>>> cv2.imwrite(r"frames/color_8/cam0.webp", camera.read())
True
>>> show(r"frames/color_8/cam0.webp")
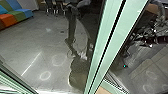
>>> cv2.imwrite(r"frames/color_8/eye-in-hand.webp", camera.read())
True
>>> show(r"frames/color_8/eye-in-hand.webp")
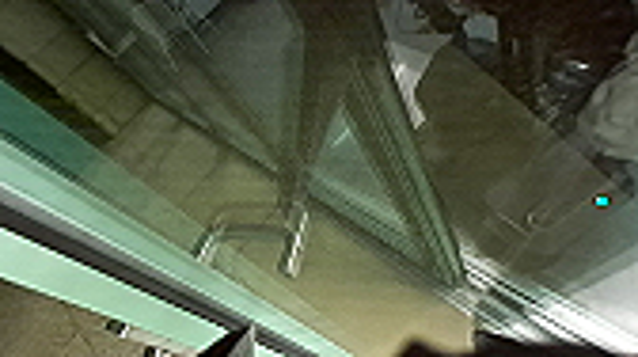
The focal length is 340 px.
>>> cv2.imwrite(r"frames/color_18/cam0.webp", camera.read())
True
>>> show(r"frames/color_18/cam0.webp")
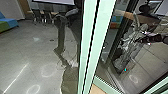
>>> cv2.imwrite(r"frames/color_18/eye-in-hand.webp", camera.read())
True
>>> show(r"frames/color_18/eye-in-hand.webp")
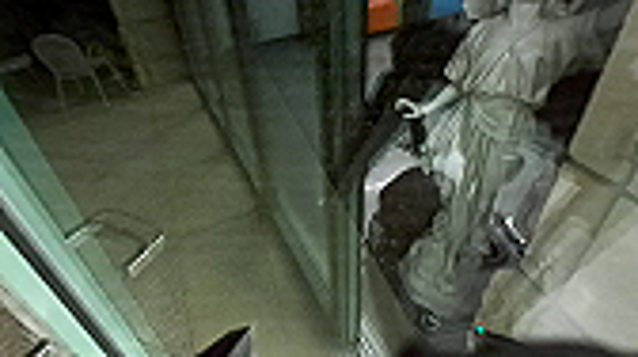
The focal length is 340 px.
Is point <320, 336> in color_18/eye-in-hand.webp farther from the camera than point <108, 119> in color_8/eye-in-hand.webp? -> yep
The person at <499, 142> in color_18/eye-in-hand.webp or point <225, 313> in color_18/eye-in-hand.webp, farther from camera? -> point <225, 313> in color_18/eye-in-hand.webp
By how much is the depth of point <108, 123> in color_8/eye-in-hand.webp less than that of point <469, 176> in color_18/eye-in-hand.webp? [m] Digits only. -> 0.945
